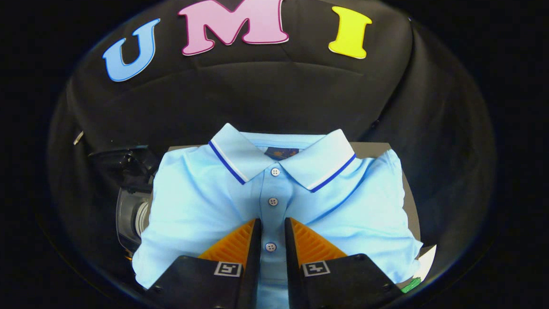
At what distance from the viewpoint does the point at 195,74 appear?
0.42 m

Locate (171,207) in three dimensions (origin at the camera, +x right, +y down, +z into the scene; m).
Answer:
(-0.135, 0.077, 0.160)

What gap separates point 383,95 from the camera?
1.753ft

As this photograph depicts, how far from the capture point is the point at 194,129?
23.61 inches

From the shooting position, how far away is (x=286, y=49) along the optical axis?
394mm

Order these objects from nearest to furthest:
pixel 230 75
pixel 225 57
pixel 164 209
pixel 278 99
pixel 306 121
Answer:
pixel 164 209 → pixel 225 57 → pixel 230 75 → pixel 278 99 → pixel 306 121

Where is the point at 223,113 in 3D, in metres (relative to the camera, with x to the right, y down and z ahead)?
(-0.199, -0.188, 0.565)

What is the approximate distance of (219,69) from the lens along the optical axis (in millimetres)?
428

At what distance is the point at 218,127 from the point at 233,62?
1.015 ft

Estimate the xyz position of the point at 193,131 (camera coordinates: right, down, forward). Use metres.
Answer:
(-0.349, -0.119, 0.607)

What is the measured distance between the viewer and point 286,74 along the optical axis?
468mm

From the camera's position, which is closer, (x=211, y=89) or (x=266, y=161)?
(x=266, y=161)

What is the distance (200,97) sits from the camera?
0.50 meters

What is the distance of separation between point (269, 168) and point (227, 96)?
1.465ft

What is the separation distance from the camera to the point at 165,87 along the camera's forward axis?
426 millimetres

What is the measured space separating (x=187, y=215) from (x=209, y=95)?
499mm

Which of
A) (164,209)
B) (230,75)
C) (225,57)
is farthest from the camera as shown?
(230,75)

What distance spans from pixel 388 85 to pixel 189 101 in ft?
2.76

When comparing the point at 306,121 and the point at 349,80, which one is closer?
the point at 349,80

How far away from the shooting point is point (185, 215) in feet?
0.51

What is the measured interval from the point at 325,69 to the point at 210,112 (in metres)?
0.47

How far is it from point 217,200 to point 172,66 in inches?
21.71

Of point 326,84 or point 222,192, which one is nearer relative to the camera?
point 222,192
